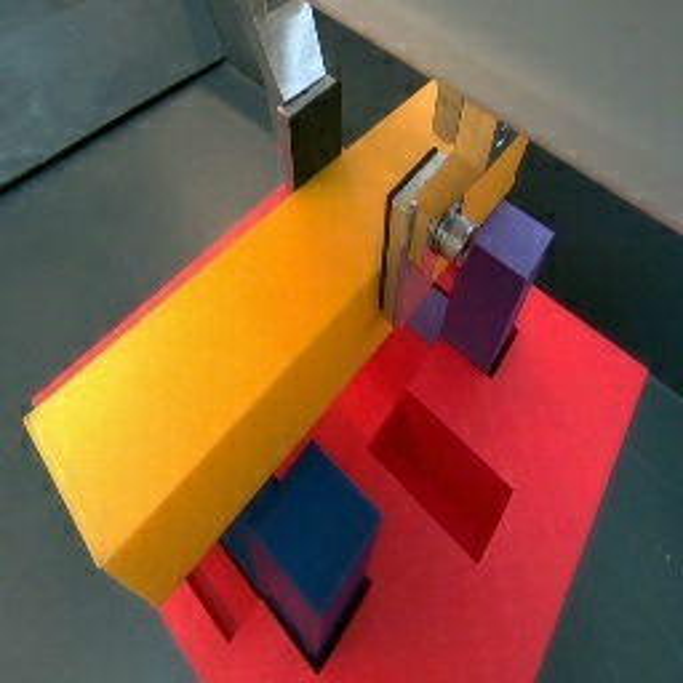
Question: What's the z-distance of the point at [214, 305] from the camera?
Answer: 0.116 metres

Question: Can you tell me which is farther away, the point at [401, 316] or the point at [524, 601]?
Answer: the point at [524, 601]

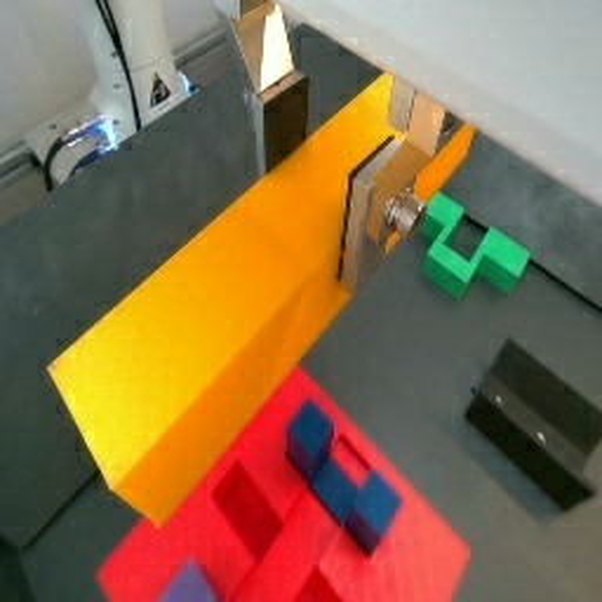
Question: What's the z-distance of the point at [222, 464] from the camera?
Answer: 0.352 metres

Question: Can you tell me which is farther away, the point at [182, 29] or the point at [539, 570]?
Answer: the point at [182, 29]

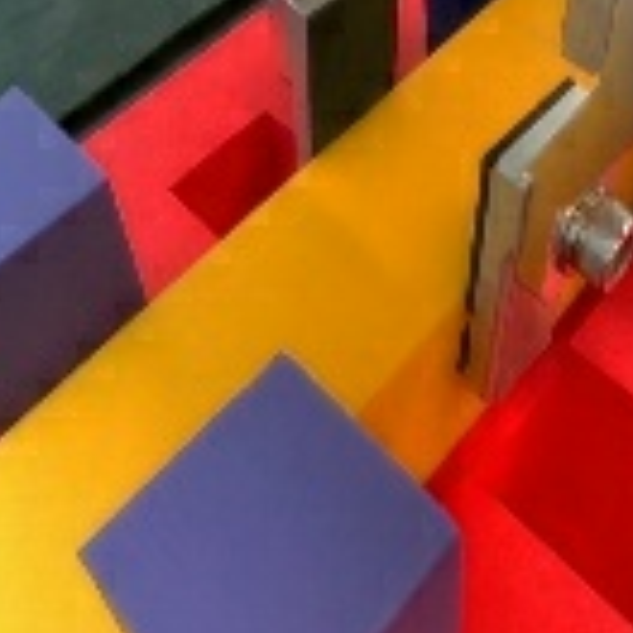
Question: What's the z-distance of the point at [515, 467] from the camera?
Answer: 0.174 metres

Question: Can you tell me which is farther away, the point at [266, 414] or the point at [213, 131]?
Answer: the point at [213, 131]

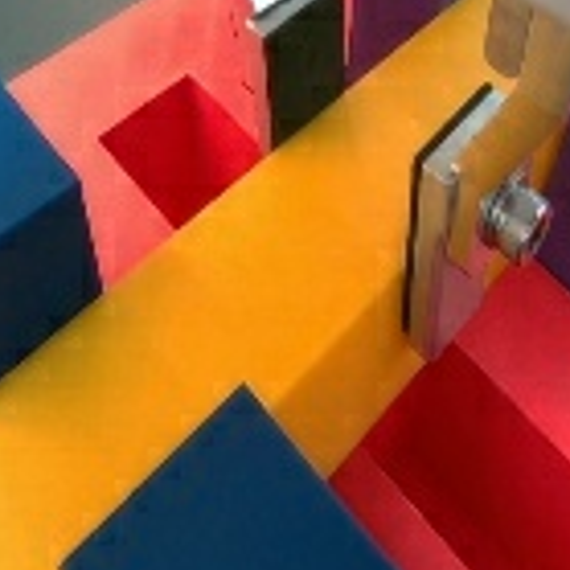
Question: What's the z-distance of the point at [30, 461] from the camera?
Answer: 0.105 metres

Question: Can you tell me which is farther away, the point at [272, 449] or the point at [166, 133]?
Answer: the point at [166, 133]

